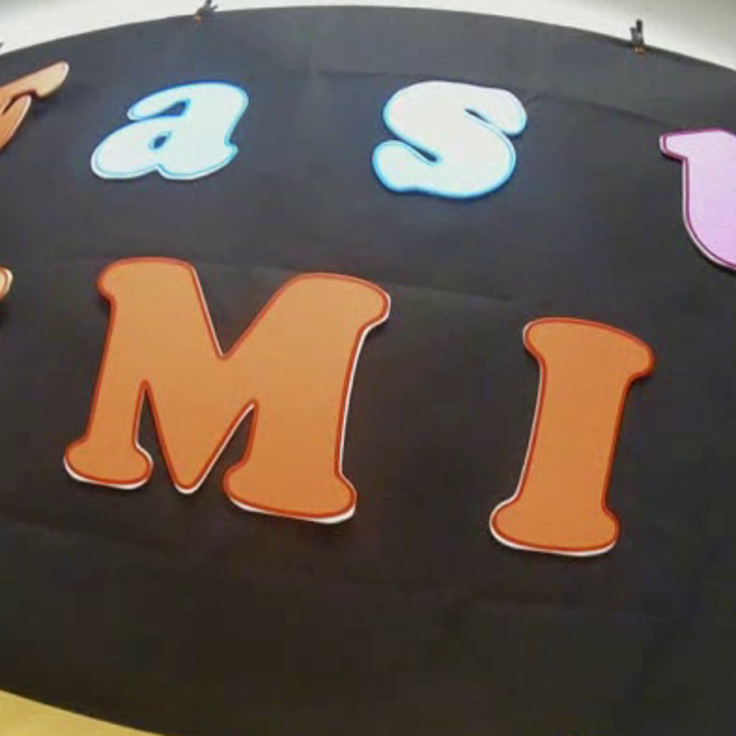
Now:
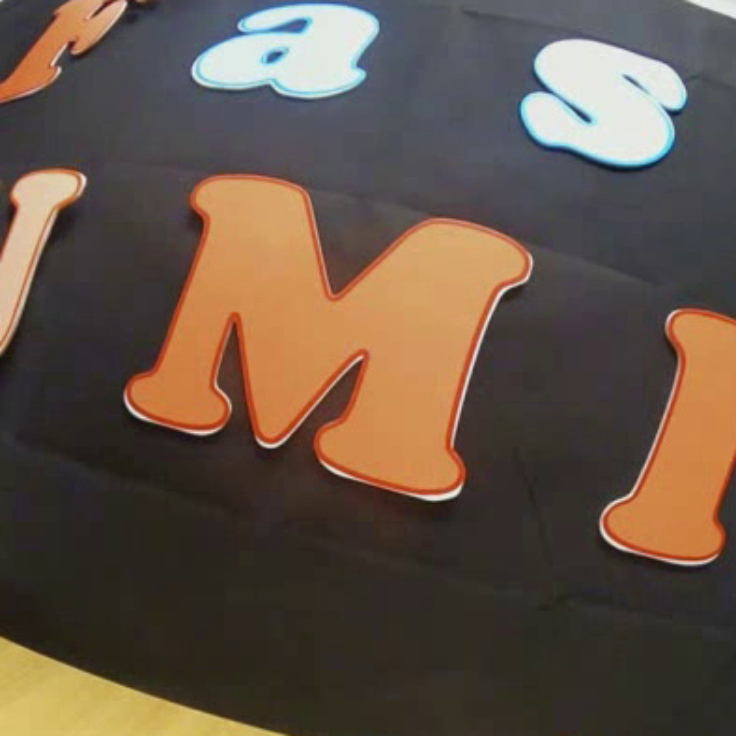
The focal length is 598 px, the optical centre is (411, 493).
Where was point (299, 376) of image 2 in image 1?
[204, 428]
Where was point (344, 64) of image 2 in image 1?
[219, 142]
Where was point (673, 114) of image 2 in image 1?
[514, 139]
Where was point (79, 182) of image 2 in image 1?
[6, 277]
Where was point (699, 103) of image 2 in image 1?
[540, 123]
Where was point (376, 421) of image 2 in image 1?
[272, 459]
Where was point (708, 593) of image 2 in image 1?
[613, 579]
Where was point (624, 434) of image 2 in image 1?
[500, 441]
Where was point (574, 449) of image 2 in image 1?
[453, 461]
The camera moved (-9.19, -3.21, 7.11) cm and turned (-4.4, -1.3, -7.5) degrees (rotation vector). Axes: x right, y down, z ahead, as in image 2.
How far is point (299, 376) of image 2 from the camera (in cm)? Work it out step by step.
In image 1: (204, 428)
Lens distortion: too large to triangulate
Depth: about 54.6 cm
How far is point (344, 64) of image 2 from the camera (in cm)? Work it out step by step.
In image 1: (219, 142)
Lens distortion: too large to triangulate
Depth: about 52.3 cm
